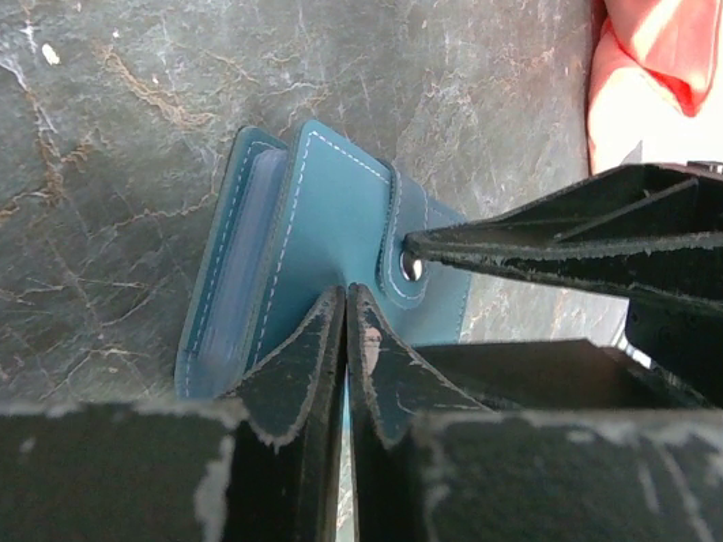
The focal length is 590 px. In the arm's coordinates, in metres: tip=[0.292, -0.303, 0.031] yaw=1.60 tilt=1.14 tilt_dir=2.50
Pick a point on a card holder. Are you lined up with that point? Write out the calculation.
Card holder: at (328, 225)
Where the gripper would land if lowered vertically: (268, 287)
Offset right in the image ≈ -0.004 m
Offset up in the image ≈ 0.019 m
Image right, in the arm's axes = (cos(yaw), sin(yaw)) = (cos(1.60), sin(1.60)) = (-0.029, 1.000)
Image up, in the arm's axes = (-sin(yaw), cos(yaw)) = (-1.000, -0.029)
Move = offset right * image right + offset up * image up = -0.004 * (-0.029, 1.000) + 0.019 * (-1.000, -0.029) = (-0.019, -0.005) m
Target = tip + move = (0.292, -0.303) + (-0.019, -0.005) = (0.273, -0.308) m
Distance to move = sqrt((-0.019)^2 + (-0.005)^2) = 0.01965 m
Lined up (within 0.02 m)? 0.01965 < 0.02, so yes
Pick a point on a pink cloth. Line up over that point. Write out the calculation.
Pink cloth: at (655, 7)
Where the gripper would land if lowered vertically: (268, 287)
Offset right in the image ≈ 0.306 m
Offset up in the image ≈ 0.136 m
Image right, in the arm's axes = (cos(yaw), sin(yaw)) = (cos(1.60), sin(1.60)) = (-0.029, 1.000)
Image up, in the arm's axes = (-sin(yaw), cos(yaw)) = (-1.000, -0.029)
Move = offset right * image right + offset up * image up = 0.306 * (-0.029, 1.000) + 0.136 * (-1.000, -0.029) = (-0.145, 0.302) m
Target = tip + move = (0.292, -0.303) + (-0.145, 0.302) = (0.147, -0.001) m
Distance to move = sqrt((-0.145)^2 + 0.302^2) = 0.335 m
Lined up before moving (within 0.02 m)? 0.335 >= 0.02, so no
